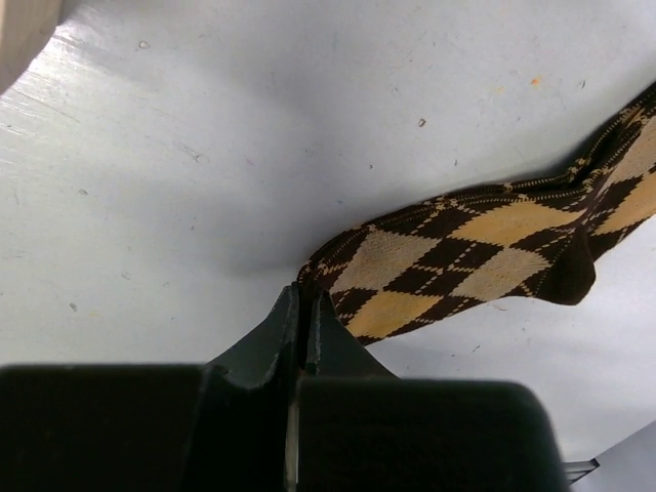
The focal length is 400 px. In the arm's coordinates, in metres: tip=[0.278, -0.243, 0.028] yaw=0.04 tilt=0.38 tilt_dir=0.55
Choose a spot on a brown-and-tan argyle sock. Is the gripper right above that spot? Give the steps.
Brown-and-tan argyle sock: pixel (454, 251)
Going straight down, the gripper lands at: (296, 261)
Gap right in the image: about 0.069 m
Gap up in the image: about -0.005 m (measured parallel to the ground, though from here the point appears above the landing spot)
Image right, in the arm's axes = (cos(yaw), sin(yaw)) = (cos(0.04), sin(0.04)) = (0.999, 0.040)
Image up, in the arm's axes = (-sin(yaw), cos(yaw)) = (-0.040, 0.999)
Move = gap right * image right + gap up * image up = 0.069 * (0.999, 0.040) + (-0.005) * (-0.040, 0.999) = (0.069, -0.002) m
Target = tip + move = (0.278, -0.243) + (0.069, -0.002) = (0.347, -0.245) m
Distance to move = sqrt(0.069^2 + (-0.002)^2) = 0.069 m
Lined up (within 0.02 m)? 0.069 >= 0.02, so no
